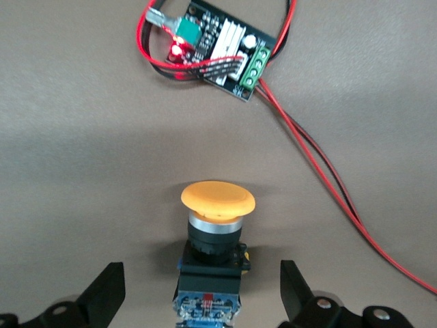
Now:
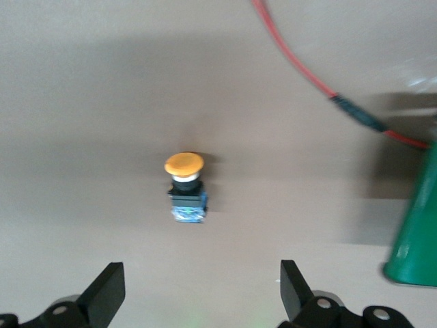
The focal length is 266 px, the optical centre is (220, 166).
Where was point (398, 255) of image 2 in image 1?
out of view
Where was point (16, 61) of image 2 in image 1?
out of view
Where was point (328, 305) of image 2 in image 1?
on the gripper
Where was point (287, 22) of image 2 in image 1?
[378, 219]
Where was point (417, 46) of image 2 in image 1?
out of view
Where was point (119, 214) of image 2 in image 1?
out of view
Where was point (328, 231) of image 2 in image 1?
out of view
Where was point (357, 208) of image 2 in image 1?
out of view
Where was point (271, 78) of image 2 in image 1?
[361, 284]
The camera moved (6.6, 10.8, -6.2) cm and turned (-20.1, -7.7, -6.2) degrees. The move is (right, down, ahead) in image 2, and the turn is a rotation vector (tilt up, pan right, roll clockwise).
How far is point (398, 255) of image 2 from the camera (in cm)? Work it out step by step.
In image 1: out of view, so can't triangulate
Estimated depth ~ 24.7 cm
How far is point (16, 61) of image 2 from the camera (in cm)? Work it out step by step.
In image 1: out of view, so can't triangulate
Estimated depth ~ 26.2 cm
